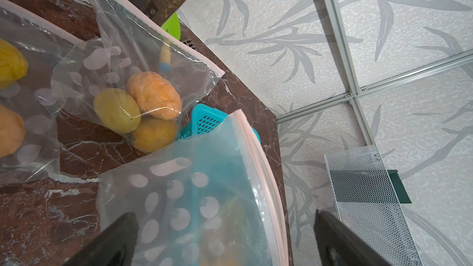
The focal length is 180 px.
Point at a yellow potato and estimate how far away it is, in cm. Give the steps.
Pixel: (115, 106)
Opposite edges: (101, 121), (133, 99)
Size in the image = √((133 - 101)² + (121 - 99)²) = 39 px
Physical size ≈ 5.4 cm
Depth = focal length · physical size / size in the image = 180 · 5.4 / 39 = 24.9 cm
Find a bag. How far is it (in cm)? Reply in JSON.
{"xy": [170, 66], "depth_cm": 33.9}
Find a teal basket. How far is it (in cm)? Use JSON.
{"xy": [208, 116], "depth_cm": 39.5}
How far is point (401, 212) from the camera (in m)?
0.573
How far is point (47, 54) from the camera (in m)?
0.273
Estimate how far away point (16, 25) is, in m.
0.255
